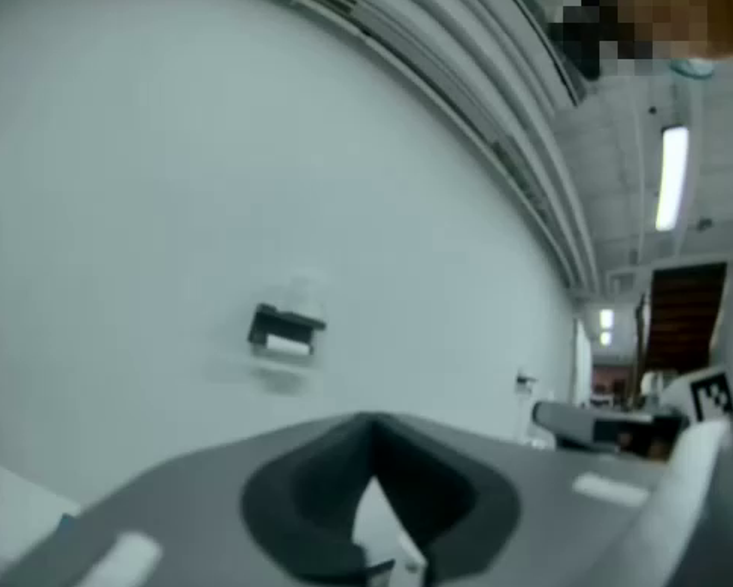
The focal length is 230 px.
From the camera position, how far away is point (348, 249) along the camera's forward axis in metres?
0.732

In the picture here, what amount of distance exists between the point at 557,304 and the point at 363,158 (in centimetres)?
306.7

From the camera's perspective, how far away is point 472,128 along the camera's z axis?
3.989 ft

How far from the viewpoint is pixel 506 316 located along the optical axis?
1.385 m

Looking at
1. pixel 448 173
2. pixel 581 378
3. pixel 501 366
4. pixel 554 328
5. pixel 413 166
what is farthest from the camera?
pixel 581 378

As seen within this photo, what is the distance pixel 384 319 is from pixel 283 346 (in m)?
0.387

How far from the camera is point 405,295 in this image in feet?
2.813

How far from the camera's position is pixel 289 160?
25.17 inches

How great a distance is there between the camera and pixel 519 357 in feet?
4.915

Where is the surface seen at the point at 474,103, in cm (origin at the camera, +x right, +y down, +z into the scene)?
(63.8, -115.7, 107.6)

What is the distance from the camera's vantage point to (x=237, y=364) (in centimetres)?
51.4

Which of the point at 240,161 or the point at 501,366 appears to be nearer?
the point at 240,161

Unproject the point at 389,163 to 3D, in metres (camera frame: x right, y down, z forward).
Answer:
(0.092, -0.546, 0.880)

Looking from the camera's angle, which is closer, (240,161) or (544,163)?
(240,161)

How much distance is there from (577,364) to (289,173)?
509.4 centimetres

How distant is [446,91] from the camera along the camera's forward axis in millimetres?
1060

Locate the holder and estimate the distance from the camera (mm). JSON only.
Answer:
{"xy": [286, 331], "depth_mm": 591}

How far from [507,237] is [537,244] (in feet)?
3.067
